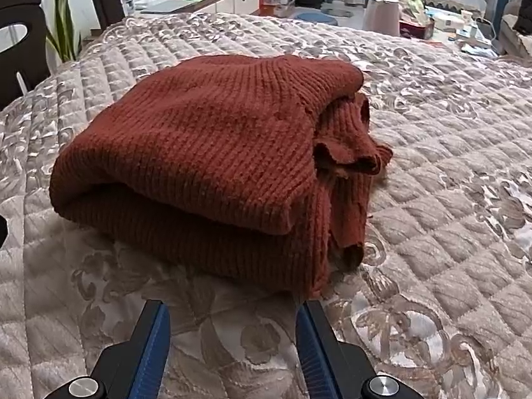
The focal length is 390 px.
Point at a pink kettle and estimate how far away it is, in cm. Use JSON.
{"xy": [383, 15], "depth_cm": 115.6}
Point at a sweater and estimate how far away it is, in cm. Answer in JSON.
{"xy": [208, 168], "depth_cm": 17.5}
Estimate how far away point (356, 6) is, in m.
3.602
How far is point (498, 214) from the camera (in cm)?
23.2
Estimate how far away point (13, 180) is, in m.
0.281
